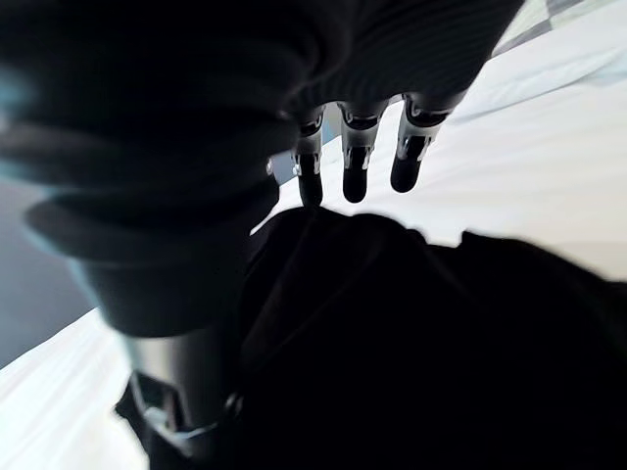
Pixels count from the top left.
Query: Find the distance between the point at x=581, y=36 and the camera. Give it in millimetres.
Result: The point at x=581, y=36 sits about 343 mm away.
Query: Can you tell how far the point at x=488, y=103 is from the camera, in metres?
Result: It's about 0.396 m away.
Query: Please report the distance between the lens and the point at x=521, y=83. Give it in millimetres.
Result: Roughly 366 mm from the viewpoint.
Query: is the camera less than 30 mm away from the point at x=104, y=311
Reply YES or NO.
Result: NO
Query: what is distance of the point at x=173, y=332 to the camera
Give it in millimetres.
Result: Somewhere near 64 mm.
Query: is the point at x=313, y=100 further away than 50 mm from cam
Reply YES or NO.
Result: YES
